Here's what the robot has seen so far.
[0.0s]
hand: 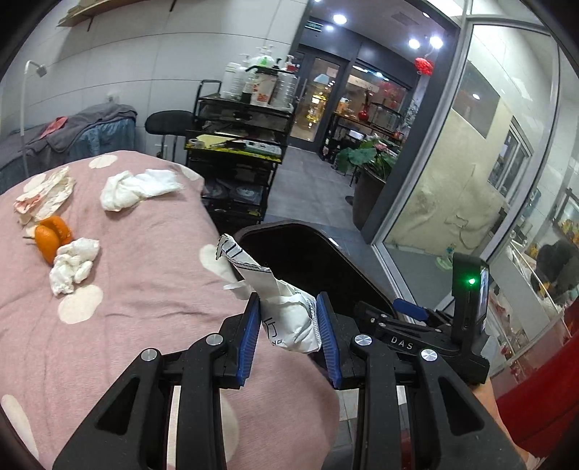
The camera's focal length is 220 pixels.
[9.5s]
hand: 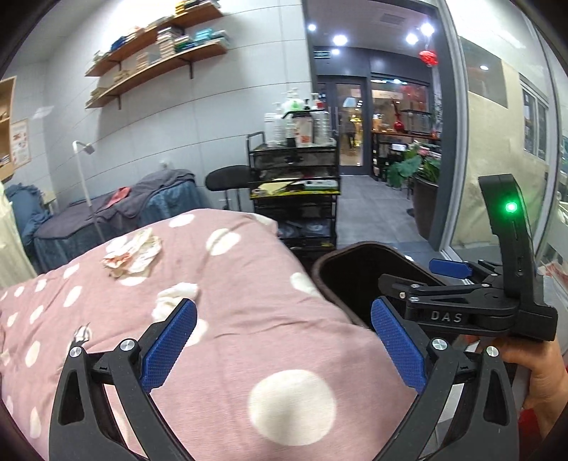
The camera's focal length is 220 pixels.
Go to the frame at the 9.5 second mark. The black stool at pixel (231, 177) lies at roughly forty-four inches from the camera.
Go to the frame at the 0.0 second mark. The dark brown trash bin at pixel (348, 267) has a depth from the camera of sixteen inches.
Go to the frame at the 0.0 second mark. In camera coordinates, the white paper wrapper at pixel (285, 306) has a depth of four inches.
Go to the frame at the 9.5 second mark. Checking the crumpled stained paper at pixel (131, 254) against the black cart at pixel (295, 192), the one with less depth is the crumpled stained paper.
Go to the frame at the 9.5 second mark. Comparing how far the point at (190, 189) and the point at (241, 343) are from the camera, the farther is the point at (190, 189).
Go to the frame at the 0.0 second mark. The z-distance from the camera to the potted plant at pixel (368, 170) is seventy-four inches.
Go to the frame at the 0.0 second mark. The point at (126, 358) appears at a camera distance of four inches.
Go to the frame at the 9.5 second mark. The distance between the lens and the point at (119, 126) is forty-five inches.
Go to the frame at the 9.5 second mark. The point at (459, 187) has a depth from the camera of forty-four inches.
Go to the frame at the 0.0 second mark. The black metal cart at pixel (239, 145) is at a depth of twenty-four inches.
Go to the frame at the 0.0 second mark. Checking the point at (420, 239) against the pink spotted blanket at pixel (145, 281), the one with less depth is the pink spotted blanket at pixel (145, 281).
